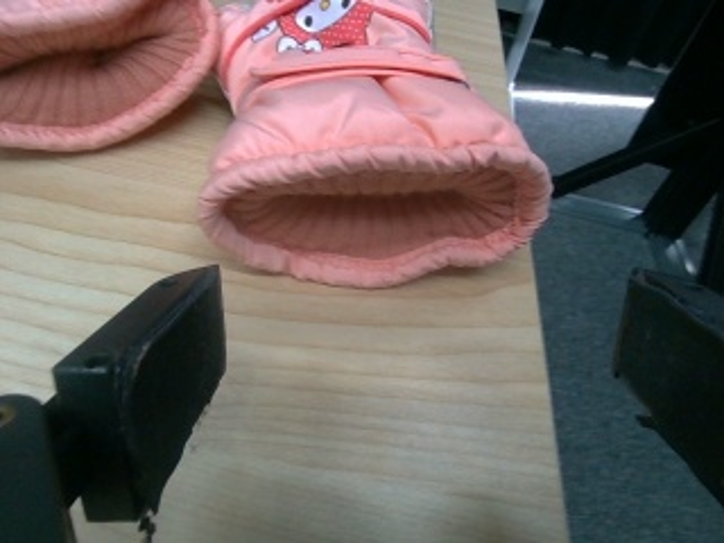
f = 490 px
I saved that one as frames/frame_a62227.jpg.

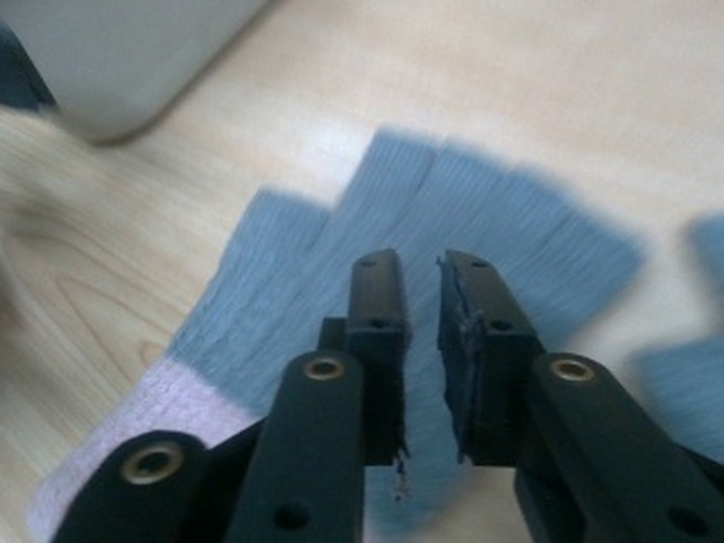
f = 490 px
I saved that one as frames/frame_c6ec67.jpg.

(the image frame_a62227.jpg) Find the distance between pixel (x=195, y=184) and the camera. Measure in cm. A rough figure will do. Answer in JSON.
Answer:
{"result_cm": 18}
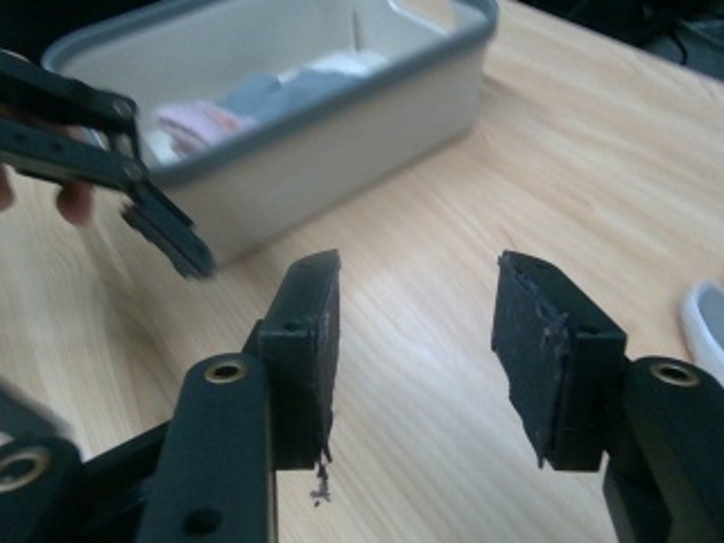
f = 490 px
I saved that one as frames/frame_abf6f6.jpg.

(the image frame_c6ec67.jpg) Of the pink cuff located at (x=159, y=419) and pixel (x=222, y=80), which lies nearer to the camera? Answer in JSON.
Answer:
{"result": "pink cuff located at (x=159, y=419)"}
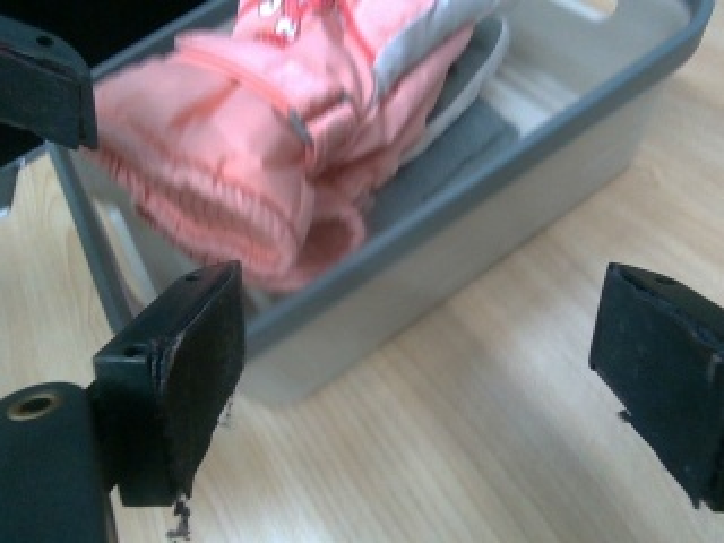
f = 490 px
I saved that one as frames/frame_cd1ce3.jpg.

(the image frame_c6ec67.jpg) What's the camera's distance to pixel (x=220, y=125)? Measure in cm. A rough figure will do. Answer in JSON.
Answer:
{"result_cm": 20}
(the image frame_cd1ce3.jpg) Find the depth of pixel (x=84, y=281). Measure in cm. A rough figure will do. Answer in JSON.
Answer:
{"result_cm": 31}
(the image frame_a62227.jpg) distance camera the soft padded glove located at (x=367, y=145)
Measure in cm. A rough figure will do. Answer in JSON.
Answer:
{"result_cm": 12}
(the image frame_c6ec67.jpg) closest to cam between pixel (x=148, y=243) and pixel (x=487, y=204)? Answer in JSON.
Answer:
{"result": "pixel (x=487, y=204)"}
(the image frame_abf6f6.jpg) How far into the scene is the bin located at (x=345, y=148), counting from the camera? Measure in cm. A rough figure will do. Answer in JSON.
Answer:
{"result_cm": 30}
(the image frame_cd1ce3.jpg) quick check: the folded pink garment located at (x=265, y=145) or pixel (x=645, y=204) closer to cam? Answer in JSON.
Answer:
{"result": "folded pink garment located at (x=265, y=145)"}
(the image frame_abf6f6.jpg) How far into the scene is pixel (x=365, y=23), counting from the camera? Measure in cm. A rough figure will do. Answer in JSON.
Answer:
{"result_cm": 44}
